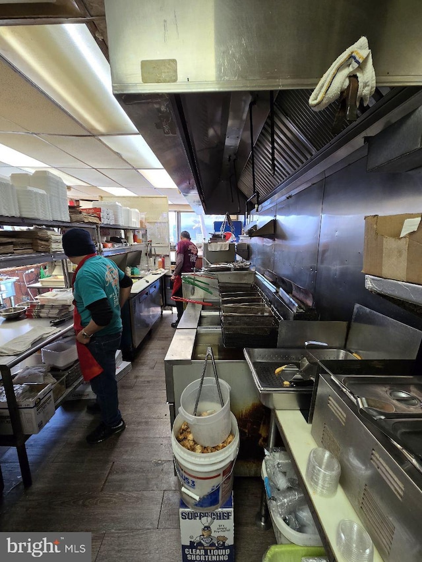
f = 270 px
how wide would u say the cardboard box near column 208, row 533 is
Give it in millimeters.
261 millimeters
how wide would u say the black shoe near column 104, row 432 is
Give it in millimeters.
124 millimeters
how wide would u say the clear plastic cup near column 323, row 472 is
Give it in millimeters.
108 millimeters
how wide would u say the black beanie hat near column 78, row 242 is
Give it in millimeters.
221 millimeters
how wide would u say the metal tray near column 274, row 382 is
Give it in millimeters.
353 millimeters
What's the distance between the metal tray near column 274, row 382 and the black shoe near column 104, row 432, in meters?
1.478 meters
